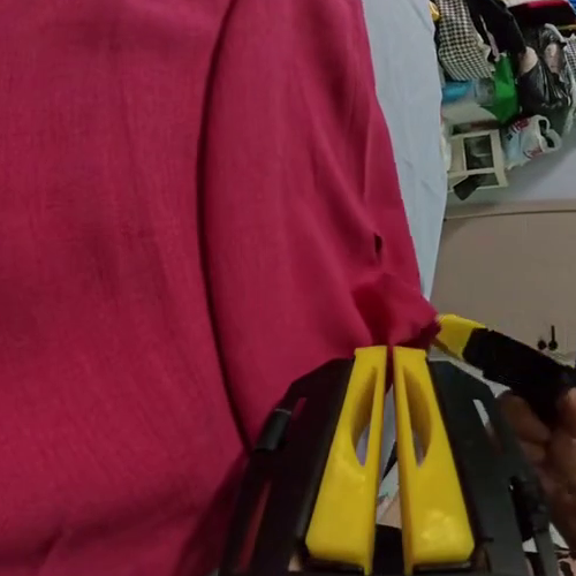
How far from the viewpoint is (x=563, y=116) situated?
4.331 feet

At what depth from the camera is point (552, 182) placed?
1.571 m

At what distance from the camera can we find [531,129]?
1424 millimetres

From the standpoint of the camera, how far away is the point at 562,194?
5.007 feet

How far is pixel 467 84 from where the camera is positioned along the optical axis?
55.80 inches

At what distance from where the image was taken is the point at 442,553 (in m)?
0.045
